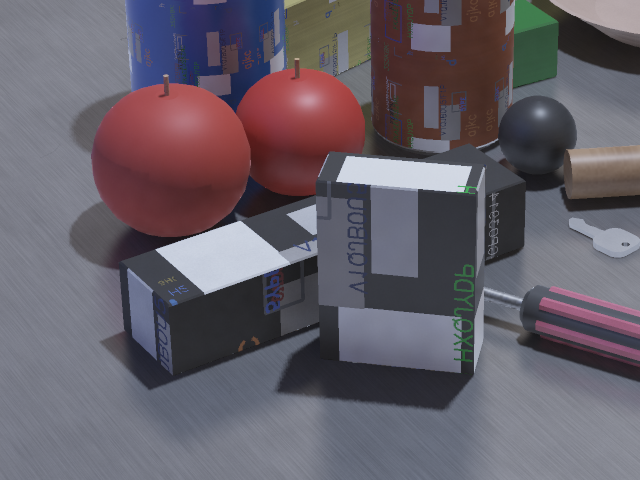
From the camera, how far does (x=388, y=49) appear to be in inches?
45.11

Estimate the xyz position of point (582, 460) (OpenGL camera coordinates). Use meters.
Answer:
(0.109, -0.092, -0.940)

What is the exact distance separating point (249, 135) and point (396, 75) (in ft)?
0.298

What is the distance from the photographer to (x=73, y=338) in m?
1.028

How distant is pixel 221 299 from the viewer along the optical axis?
995 millimetres

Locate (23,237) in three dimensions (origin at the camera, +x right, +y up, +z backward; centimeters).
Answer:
(-14.5, 0.1, -110.6)

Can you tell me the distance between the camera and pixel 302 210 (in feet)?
3.438

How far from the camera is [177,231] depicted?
42.54 inches

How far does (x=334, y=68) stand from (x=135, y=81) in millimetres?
126

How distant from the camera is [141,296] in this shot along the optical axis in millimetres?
1003

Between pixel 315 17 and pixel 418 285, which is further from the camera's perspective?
pixel 315 17

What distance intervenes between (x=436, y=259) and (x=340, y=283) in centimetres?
4.6

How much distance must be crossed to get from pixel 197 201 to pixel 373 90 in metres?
0.150

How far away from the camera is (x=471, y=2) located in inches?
44.11

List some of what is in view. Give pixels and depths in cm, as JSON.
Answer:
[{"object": "ball", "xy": [537, 134], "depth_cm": 112.3}, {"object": "key", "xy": [608, 238], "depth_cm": 108.7}]

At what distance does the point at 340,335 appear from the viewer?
0.999 m

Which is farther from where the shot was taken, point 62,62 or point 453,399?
point 62,62

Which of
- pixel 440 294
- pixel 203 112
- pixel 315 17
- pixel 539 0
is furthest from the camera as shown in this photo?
pixel 539 0
